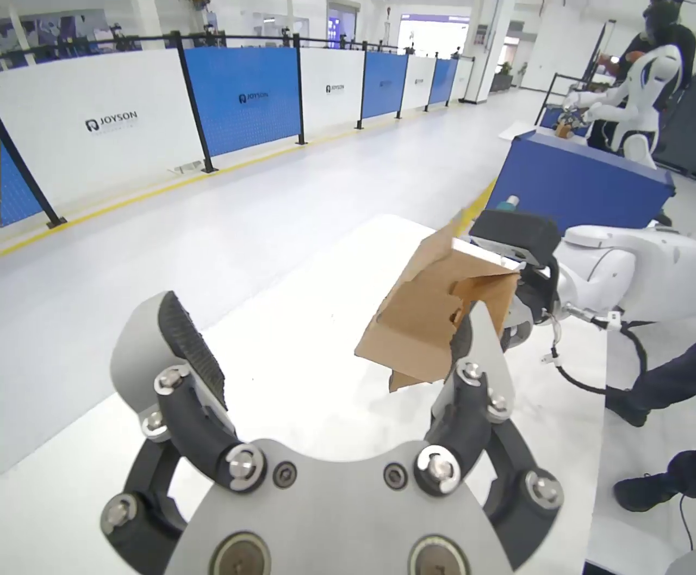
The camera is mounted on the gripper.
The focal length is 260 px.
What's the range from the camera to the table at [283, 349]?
about 43.7cm
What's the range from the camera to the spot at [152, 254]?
about 164.5cm
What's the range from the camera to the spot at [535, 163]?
about 109.7cm
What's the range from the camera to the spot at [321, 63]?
about 304.5cm
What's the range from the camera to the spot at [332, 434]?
about 34.5cm
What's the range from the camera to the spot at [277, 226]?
about 195.1cm
